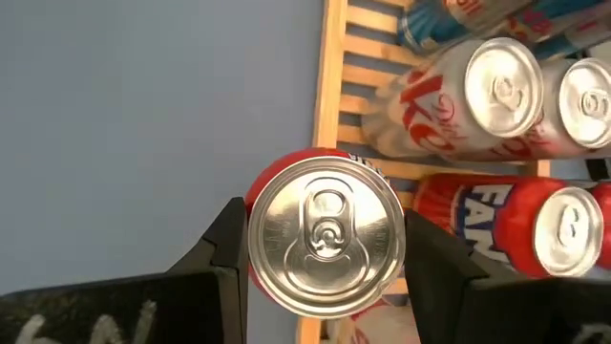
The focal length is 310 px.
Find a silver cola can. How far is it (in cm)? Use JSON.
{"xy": [463, 103], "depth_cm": 16.8}
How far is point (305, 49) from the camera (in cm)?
30.1
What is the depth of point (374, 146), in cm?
27.9
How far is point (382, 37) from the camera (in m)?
0.296
